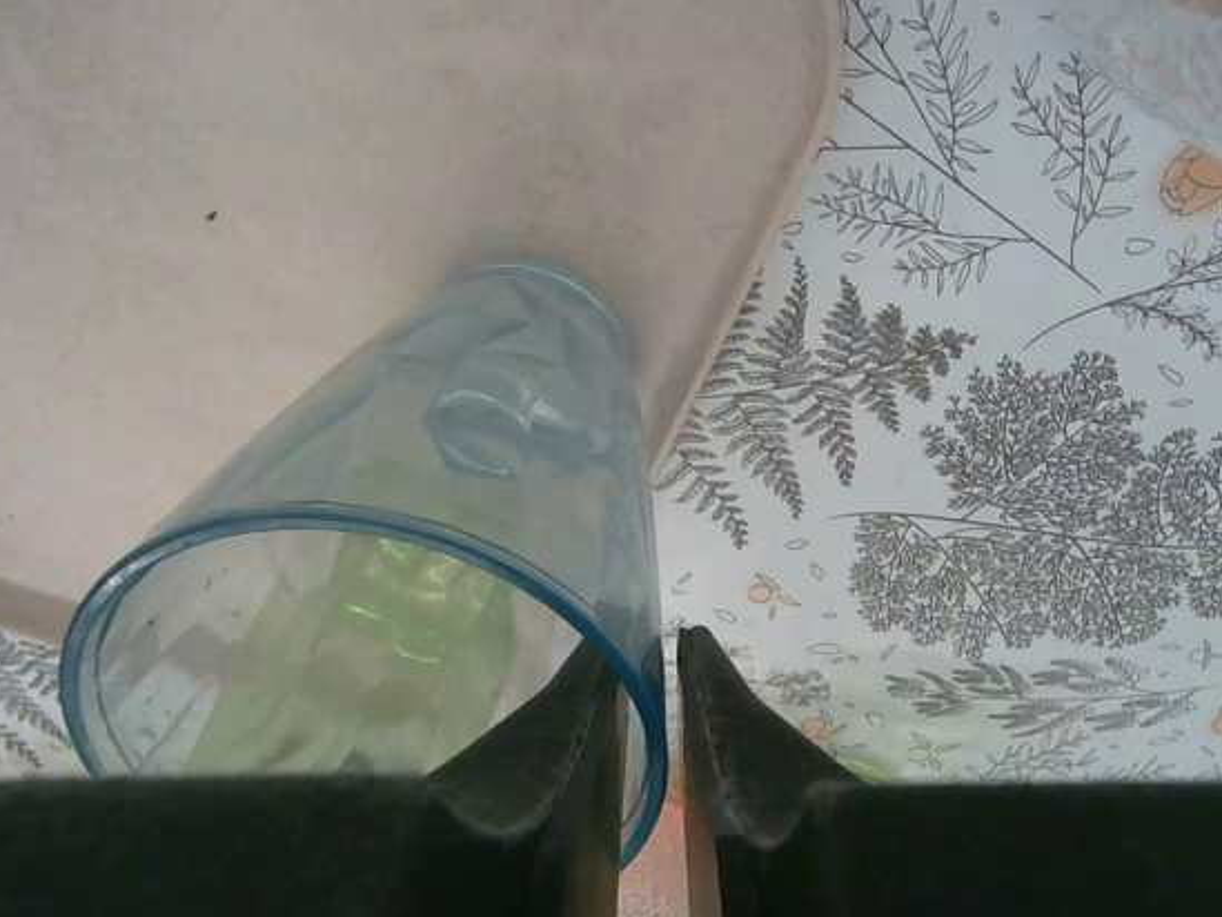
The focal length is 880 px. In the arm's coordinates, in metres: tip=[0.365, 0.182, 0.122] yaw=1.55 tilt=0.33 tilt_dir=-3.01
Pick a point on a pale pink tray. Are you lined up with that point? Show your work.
Pale pink tray: pixel (281, 221)
Spot straight below the gripper: (653, 640)
Gap right in the picture ≈ -0.100 m
Gap up in the picture ≈ 0.047 m
Picture right, in the arm's axes = (cos(yaw), sin(yaw)) = (cos(1.55), sin(1.55)) = (0.021, 1.000)
Picture up, in the arm's axes = (-sin(yaw), cos(yaw)) = (-1.000, 0.021)
Move = gap right · picture right + gap up · picture up = -0.100 · (0.021, 1.000) + 0.047 · (-1.000, 0.021) = (-0.049, -0.099) m
Goal = tip + move = (0.365, 0.182) + (-0.049, -0.099) = (0.316, 0.083) m
Distance to move = √((-0.049)² + (-0.099)²) = 0.110 m
Lined up (within 0.02 m)? 0.110 ≥ 0.02, so no
